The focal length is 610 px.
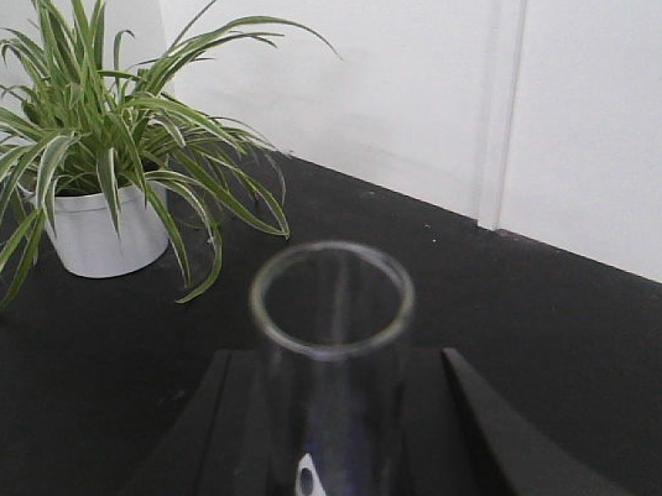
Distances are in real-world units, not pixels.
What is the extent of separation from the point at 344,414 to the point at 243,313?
0.640 meters

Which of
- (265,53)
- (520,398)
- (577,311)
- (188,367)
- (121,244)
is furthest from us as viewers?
(265,53)

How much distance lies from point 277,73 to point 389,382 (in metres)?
0.987

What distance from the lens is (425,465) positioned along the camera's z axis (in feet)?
0.295

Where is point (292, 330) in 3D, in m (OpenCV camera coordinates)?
(-0.006, 0.014, 0.100)

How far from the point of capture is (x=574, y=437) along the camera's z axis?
0.555m

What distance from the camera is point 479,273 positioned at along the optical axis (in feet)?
2.513

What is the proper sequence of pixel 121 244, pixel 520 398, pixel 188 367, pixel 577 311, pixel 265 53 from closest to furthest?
pixel 520 398
pixel 188 367
pixel 577 311
pixel 121 244
pixel 265 53

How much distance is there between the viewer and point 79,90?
70.3 cm

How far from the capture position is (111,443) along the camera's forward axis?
1.853 ft

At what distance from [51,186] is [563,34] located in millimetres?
575

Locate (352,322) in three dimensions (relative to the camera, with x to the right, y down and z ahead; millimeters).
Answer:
(4, 13, 108)

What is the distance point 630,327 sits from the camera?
0.674 metres

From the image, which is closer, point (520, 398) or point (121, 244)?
point (520, 398)

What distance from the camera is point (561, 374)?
24.42 inches

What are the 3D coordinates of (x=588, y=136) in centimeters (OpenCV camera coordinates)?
(30.3, -13.1, 71.9)

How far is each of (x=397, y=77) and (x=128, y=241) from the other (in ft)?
1.409

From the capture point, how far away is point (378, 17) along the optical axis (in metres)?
0.838

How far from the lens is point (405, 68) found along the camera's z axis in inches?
33.27

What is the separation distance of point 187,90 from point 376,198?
0.506 m

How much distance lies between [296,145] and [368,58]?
24.0cm

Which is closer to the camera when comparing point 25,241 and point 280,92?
point 25,241

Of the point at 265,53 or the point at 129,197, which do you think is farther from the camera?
the point at 265,53
